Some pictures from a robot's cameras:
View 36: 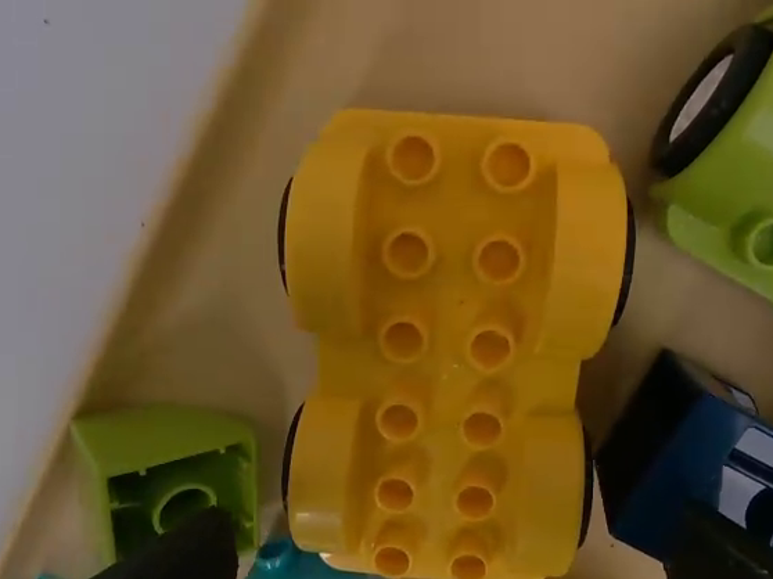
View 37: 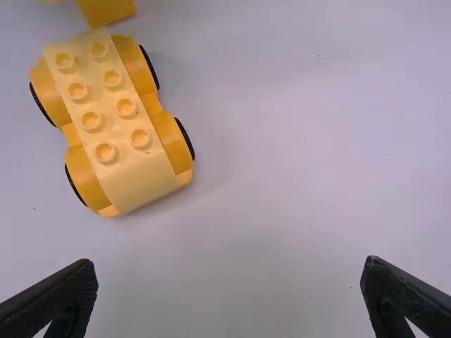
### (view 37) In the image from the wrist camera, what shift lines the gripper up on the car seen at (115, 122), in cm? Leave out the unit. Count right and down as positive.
-5.1, -3.8

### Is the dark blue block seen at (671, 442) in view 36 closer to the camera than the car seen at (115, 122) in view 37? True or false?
True

